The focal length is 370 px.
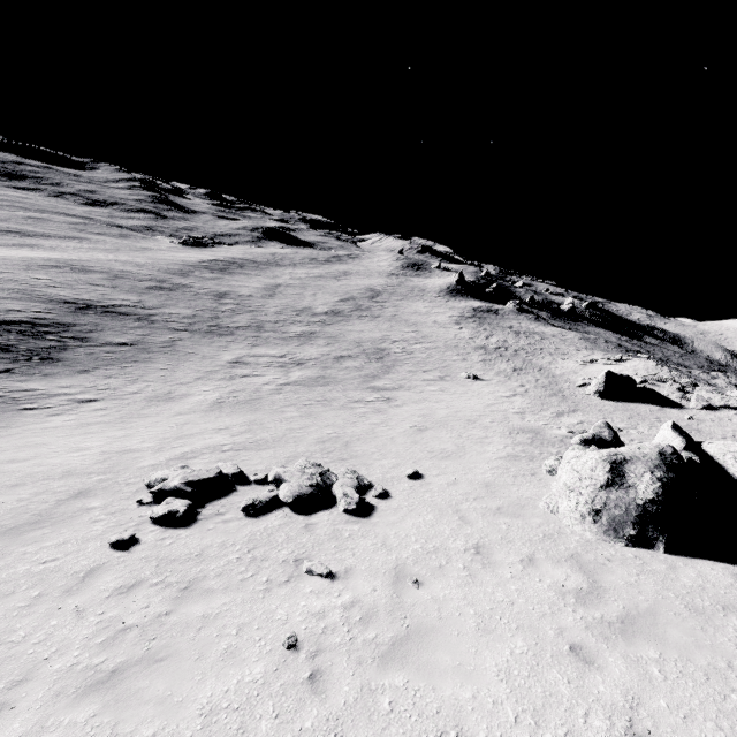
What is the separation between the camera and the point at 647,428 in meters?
21.9

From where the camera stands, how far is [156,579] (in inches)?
293

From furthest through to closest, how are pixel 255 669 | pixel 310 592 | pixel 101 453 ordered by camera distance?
pixel 101 453
pixel 310 592
pixel 255 669

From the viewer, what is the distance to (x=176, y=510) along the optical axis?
31.3 ft

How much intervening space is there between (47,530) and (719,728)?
42.9ft

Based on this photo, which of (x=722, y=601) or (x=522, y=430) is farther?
(x=522, y=430)

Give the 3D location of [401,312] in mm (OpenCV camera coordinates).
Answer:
(5244, -8923, 58875)

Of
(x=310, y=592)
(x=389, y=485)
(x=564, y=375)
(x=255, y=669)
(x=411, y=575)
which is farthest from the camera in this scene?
(x=564, y=375)

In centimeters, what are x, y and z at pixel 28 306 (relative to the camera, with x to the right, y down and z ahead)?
(-2691, -487, 2914)

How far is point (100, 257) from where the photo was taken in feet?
201

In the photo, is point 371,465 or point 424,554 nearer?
point 424,554

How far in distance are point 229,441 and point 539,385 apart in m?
26.9

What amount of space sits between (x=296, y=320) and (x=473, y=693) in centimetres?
4437

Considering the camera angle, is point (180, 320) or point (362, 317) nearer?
point (180, 320)

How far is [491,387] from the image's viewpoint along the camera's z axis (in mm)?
30781

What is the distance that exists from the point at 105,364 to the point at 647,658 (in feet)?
94.3

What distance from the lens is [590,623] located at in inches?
258

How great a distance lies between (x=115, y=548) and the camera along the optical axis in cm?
835

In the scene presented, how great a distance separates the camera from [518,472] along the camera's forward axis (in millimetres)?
13531

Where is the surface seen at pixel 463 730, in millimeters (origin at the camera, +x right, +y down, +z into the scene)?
(1219, 4645, 4727)

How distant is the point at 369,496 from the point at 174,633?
6151 mm

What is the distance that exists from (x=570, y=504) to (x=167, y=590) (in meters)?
9.89

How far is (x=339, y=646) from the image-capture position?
19.5ft
